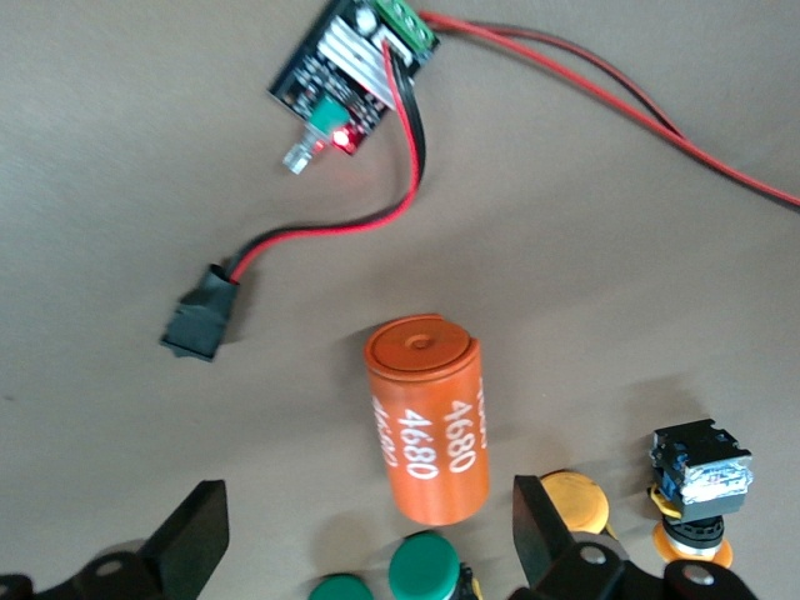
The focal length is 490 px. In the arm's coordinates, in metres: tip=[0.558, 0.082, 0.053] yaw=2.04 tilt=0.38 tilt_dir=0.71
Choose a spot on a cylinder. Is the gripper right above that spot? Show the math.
Cylinder: pixel (428, 419)
Where the gripper would land: (366, 382)
Gap right in the picture ~ 0.022 m
Gap up in the picture ~ 0.011 m (measured in the arm's xy plane; from this camera angle, the point appears below the landing spot)
Picture right, in the arm's axes = (cos(yaw), sin(yaw)) = (cos(2.04), sin(2.04)) = (-0.452, 0.892)
Picture up, in the arm's axes = (-sin(yaw), cos(yaw)) = (-0.892, -0.452)
Move = gap right * picture right + gap up * picture up = 0.022 * (-0.452, 0.892) + 0.011 * (-0.892, -0.452) = (-0.020, 0.015) m
Goal = tip + move = (0.558, 0.082) + (-0.020, 0.015) = (0.538, 0.097) m
Length of the move = sqrt((-0.020)**2 + 0.015**2) = 0.025 m
Lined up (within 0.02 m)? 0.025 >= 0.02, so no
